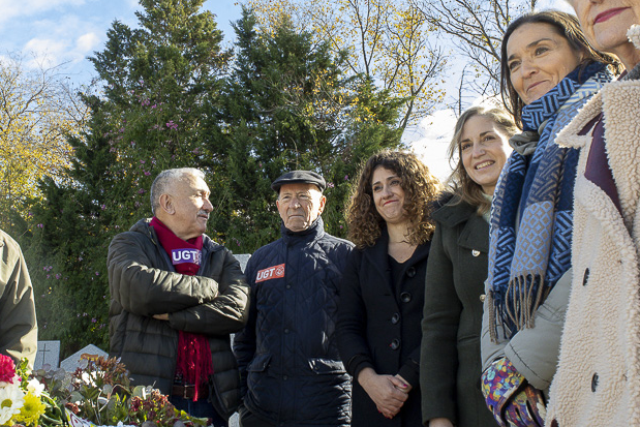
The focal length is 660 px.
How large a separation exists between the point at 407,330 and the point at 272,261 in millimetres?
1112

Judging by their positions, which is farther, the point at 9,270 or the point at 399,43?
the point at 399,43

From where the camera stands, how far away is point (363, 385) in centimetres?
290

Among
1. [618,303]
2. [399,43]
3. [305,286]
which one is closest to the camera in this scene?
[618,303]

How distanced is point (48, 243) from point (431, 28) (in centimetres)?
1101

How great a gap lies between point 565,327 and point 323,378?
7.78 ft

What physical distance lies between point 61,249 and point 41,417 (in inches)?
577

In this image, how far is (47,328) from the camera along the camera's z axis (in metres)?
12.7

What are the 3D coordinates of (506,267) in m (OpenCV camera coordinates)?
(0.43, 0.12, 1.58)

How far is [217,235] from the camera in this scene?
13102mm

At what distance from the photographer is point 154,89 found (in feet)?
55.1

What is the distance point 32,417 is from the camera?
5.13 ft

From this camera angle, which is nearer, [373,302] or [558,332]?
[558,332]

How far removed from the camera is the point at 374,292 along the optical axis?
3.08 meters

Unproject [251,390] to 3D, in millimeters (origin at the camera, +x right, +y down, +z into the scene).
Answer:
(-364, 934, 3510)

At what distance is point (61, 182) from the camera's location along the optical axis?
19.6m

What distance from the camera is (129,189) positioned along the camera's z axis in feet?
51.9

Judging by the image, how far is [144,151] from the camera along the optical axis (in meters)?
15.4

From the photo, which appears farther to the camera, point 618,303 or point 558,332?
point 558,332

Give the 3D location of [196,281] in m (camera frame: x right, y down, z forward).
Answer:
(-0.64, 0.35, 3.42)

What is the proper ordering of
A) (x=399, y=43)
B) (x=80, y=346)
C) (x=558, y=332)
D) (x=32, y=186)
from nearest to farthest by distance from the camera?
1. (x=558, y=332)
2. (x=80, y=346)
3. (x=399, y=43)
4. (x=32, y=186)

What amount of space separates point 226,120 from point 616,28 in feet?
44.6

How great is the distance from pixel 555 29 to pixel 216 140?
1248cm
